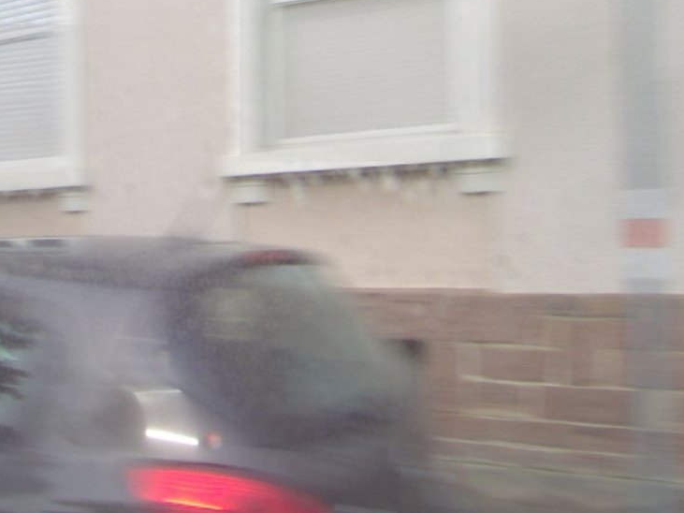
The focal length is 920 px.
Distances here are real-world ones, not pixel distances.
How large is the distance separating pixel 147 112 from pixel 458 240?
2.22 m

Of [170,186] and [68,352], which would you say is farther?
[170,186]

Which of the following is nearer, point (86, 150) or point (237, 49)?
point (237, 49)

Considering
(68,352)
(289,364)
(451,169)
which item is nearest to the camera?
(68,352)

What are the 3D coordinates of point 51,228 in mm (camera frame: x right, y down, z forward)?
(-2115, -202, 6503)

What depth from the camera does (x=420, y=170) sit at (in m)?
5.55

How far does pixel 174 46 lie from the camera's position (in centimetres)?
607

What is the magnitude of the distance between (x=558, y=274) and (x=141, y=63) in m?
2.95

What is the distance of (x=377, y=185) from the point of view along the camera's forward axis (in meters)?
5.69

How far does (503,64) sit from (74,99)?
2912 millimetres

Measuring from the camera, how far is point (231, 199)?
598cm

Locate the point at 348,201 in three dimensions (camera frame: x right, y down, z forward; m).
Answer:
(0.02, -0.32, 5.76)

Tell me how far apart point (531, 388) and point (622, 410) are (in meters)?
0.45

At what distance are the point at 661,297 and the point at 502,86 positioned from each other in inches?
86.6

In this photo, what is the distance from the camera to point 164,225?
20.2 feet

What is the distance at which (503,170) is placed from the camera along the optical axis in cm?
544

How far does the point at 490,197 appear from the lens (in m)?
5.45

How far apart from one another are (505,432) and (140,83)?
3147mm

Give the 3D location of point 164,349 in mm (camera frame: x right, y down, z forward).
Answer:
(-362, 183, 1851)

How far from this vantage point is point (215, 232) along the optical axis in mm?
6035

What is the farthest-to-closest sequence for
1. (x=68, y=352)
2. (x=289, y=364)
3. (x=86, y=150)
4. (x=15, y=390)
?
(x=86, y=150) > (x=15, y=390) > (x=289, y=364) > (x=68, y=352)

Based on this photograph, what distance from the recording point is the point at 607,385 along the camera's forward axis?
5248 mm

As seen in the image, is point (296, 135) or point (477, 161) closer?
point (477, 161)
